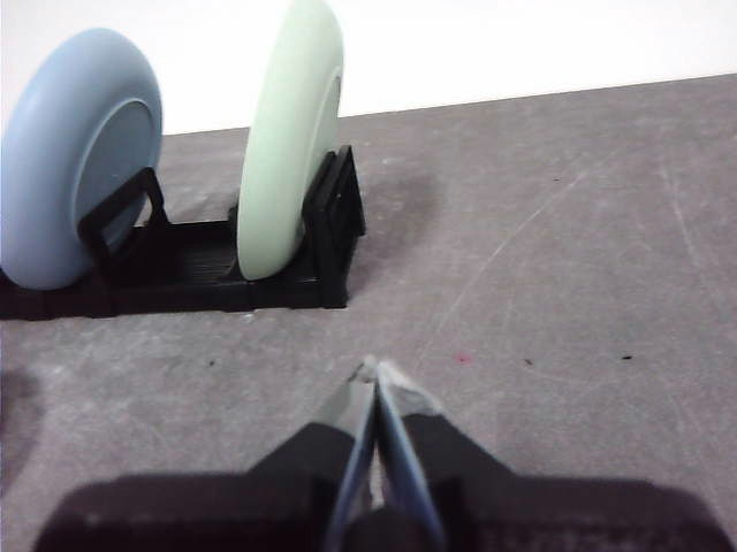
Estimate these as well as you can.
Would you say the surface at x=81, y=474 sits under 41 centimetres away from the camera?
yes

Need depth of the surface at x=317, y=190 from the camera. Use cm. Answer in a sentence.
The surface at x=317, y=190 has a depth from the camera of 33.8 centimetres.

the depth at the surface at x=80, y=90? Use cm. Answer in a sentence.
In this image, the depth of the surface at x=80, y=90 is roughly 31.8 centimetres.

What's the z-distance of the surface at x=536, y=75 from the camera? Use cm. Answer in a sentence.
The distance between the lens and the surface at x=536, y=75 is 70.8 centimetres.

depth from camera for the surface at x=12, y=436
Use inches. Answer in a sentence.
From the lens, the surface at x=12, y=436 is about 11.9 inches away.

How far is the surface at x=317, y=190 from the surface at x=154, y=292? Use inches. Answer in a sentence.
The surface at x=154, y=292 lies at a distance from the surface at x=317, y=190 of about 5.9 inches.

